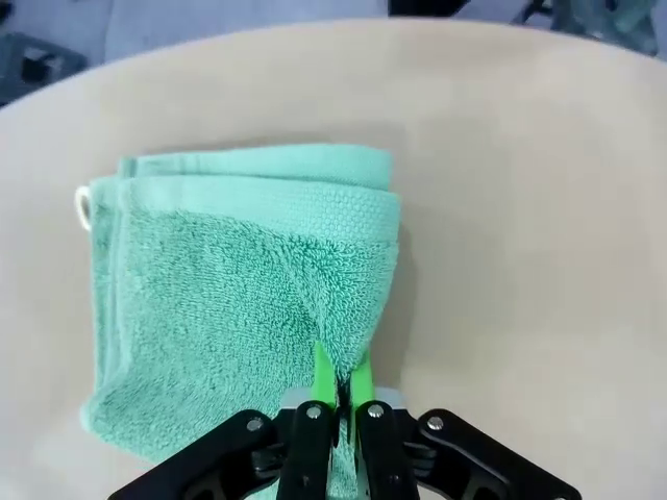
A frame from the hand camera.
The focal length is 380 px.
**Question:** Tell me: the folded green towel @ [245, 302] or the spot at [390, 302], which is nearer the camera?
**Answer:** the folded green towel @ [245, 302]

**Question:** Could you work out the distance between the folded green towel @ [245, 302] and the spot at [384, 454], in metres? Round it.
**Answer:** 0.09 metres

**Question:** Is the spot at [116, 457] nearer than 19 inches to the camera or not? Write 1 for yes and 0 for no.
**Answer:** 1

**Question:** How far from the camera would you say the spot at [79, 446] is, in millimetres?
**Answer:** 220 millimetres

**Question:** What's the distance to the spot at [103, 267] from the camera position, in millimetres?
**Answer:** 169 millimetres

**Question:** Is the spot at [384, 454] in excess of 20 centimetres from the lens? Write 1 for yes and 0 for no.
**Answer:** 0

